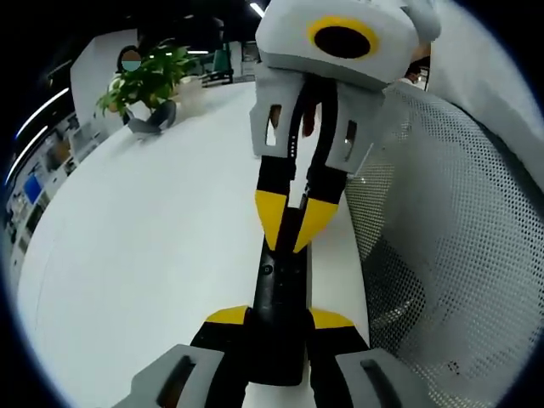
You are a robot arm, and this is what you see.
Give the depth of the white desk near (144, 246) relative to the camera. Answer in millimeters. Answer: 160
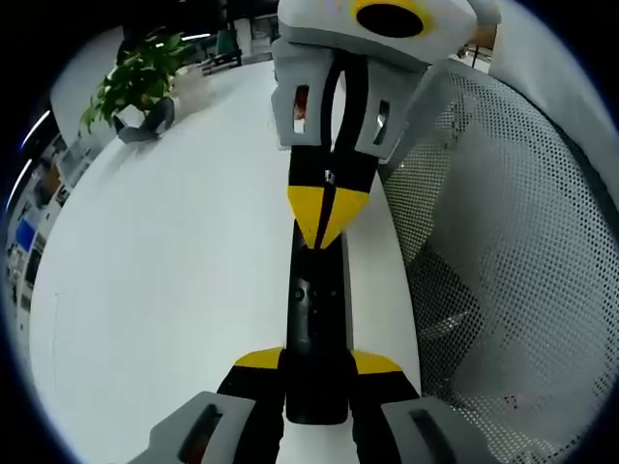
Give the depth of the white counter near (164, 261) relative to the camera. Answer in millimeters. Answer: 163
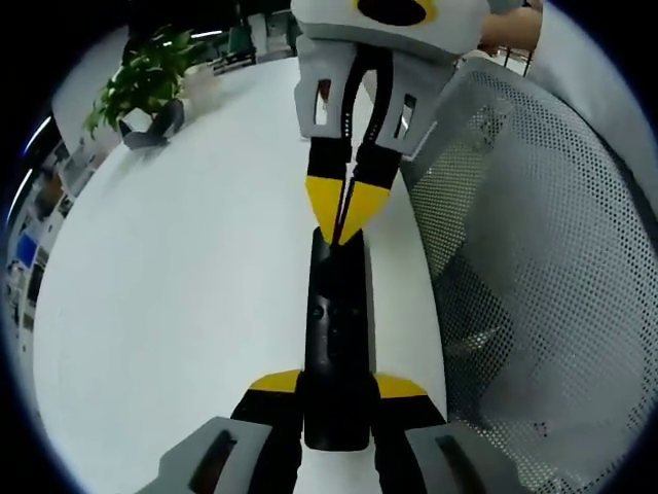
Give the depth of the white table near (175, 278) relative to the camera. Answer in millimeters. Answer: 159
